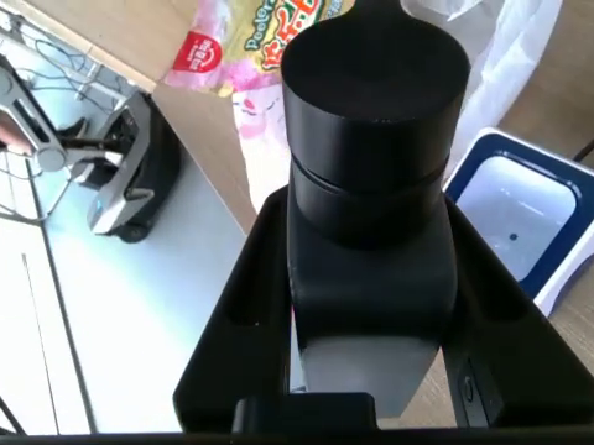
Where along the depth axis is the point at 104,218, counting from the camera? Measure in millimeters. Close to 1847 mm.
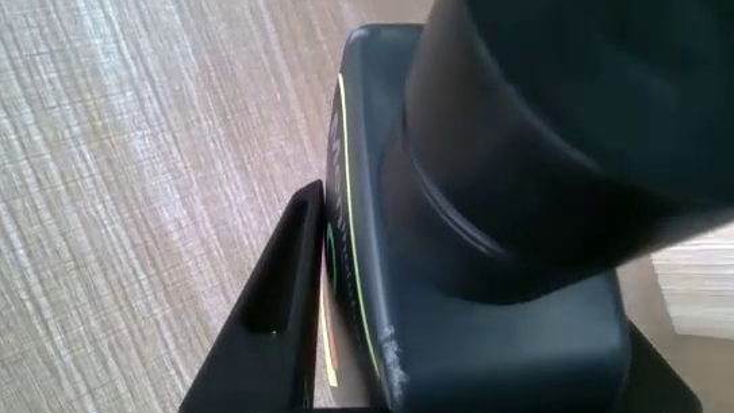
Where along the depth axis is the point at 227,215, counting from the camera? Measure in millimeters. Close to 212 mm.
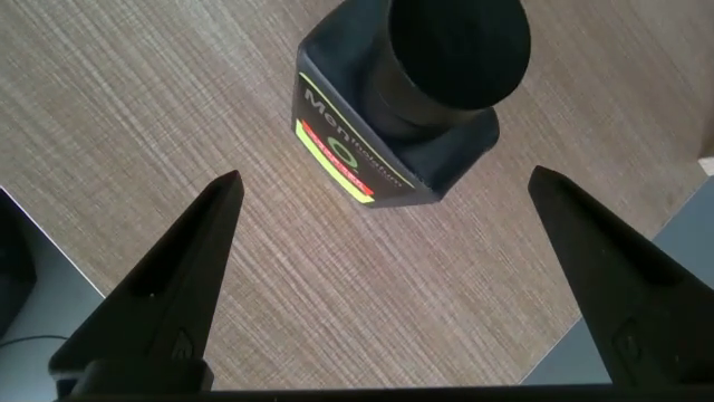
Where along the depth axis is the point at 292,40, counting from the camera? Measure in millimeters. Close to 197 mm.
